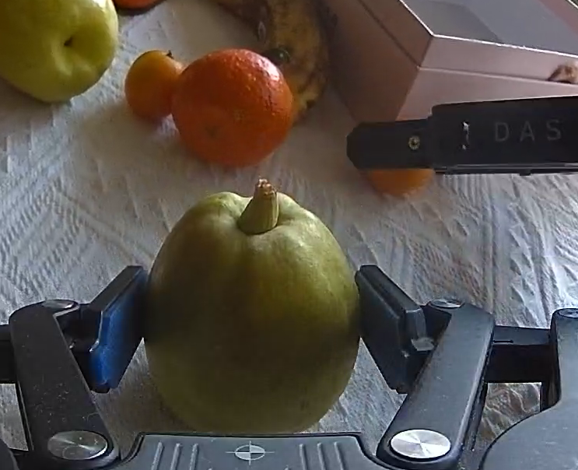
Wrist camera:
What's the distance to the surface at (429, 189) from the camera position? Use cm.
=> Approximately 27.3 cm.
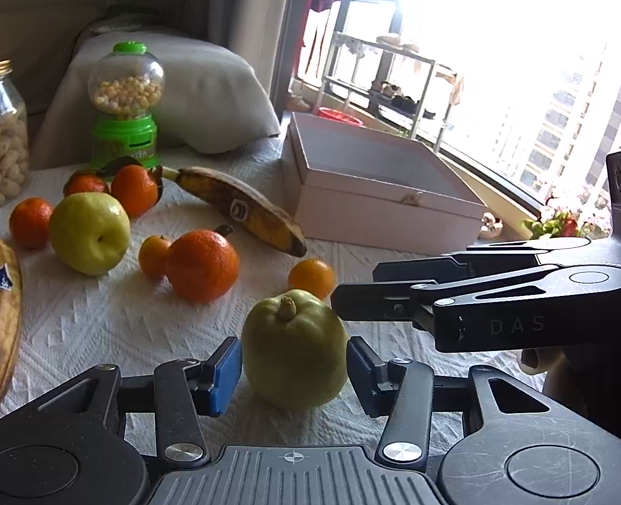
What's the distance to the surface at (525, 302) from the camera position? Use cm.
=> Approximately 11.0 cm.
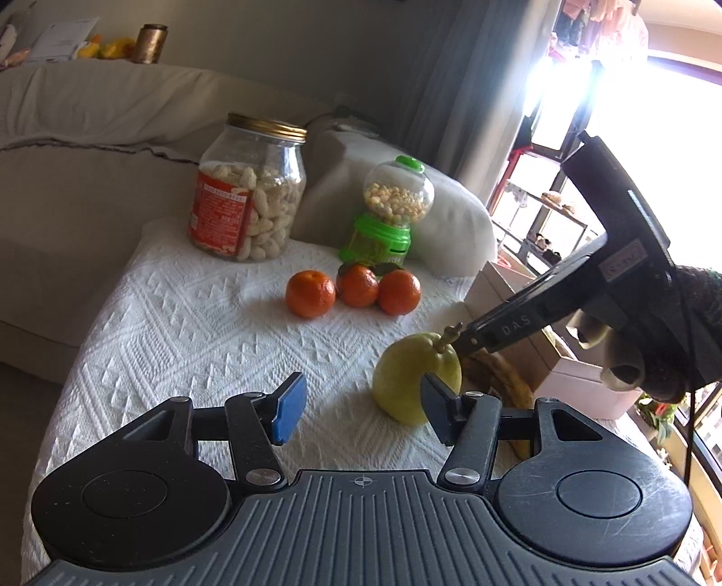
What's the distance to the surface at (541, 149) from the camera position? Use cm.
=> Approximately 249.9 cm.
